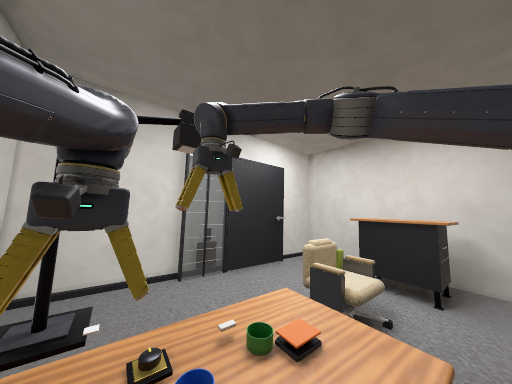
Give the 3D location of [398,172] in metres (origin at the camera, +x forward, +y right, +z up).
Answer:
(3.888, 3.001, 0.411)

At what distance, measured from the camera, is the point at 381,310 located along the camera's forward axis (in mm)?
2316

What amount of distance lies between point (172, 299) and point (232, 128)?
272.8 centimetres

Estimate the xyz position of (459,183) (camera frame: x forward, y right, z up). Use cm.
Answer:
(318.1, 350.7, 14.6)

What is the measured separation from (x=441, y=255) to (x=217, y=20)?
12.760 ft

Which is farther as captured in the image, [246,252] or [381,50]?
[246,252]

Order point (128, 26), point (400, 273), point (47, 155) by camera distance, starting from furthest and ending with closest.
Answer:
1. point (400, 273)
2. point (47, 155)
3. point (128, 26)

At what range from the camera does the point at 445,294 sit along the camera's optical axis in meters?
2.773

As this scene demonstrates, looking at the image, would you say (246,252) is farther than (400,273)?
Yes

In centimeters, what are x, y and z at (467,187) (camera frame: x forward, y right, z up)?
(310.4, 355.7, 7.6)

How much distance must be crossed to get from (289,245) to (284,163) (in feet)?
7.366

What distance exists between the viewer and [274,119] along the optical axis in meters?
0.451

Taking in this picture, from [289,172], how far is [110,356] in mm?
4962

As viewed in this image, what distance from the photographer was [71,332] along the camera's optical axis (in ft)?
2.055

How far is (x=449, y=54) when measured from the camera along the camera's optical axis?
81.40 inches

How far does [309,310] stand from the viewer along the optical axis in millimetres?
849

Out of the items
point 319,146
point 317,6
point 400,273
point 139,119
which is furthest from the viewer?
point 319,146

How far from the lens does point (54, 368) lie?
1.662ft

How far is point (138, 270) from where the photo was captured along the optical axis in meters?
0.256

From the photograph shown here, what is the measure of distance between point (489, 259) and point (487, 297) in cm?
56.6

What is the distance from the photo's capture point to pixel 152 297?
97.36 inches

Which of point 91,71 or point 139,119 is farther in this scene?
point 91,71

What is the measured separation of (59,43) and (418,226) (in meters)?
5.020
